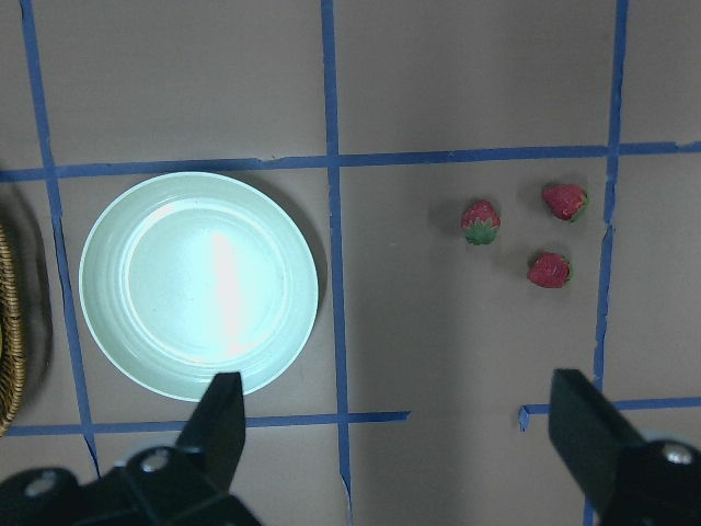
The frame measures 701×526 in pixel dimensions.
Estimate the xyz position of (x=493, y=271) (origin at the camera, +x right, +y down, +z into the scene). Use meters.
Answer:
(0.119, 0.009, 0.454)

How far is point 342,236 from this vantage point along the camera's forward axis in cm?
44.4

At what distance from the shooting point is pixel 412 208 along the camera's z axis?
0.440 meters

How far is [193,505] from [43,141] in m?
0.437

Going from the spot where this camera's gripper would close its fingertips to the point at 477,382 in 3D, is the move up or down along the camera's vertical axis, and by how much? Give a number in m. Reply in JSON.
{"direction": "down", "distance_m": 0.075}

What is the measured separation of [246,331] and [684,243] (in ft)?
1.297

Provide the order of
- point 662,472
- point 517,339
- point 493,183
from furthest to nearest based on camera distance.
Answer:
point 517,339 > point 493,183 > point 662,472

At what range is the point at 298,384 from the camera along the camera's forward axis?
471 millimetres

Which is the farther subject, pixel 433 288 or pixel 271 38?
pixel 433 288

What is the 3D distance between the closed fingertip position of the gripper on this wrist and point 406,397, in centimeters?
33.1

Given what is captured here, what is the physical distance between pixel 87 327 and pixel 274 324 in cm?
16.7

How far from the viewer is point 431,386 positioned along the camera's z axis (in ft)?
1.558

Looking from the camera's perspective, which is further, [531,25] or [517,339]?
[517,339]

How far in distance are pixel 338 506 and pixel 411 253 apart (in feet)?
0.852

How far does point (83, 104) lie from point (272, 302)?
224mm

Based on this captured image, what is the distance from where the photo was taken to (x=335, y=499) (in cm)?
49.7

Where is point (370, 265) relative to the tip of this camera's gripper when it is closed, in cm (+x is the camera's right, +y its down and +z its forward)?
(-0.1, -3.4, 29.1)

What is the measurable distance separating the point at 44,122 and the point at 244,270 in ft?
0.662

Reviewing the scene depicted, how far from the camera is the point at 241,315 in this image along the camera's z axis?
1.484ft

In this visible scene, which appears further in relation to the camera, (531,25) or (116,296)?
(116,296)

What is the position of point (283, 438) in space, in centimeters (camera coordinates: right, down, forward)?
(-7.2, 16.8, 48.3)

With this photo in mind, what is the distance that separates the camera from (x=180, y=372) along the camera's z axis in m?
0.454

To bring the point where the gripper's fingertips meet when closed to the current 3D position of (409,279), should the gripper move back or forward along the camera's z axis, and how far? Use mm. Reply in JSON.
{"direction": "forward", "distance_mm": 294}

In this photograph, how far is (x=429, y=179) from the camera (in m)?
0.435

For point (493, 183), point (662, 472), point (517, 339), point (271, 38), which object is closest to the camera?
point (662, 472)

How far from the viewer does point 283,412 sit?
47.7 centimetres

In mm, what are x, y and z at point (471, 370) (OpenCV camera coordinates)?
(103, 102, 473)
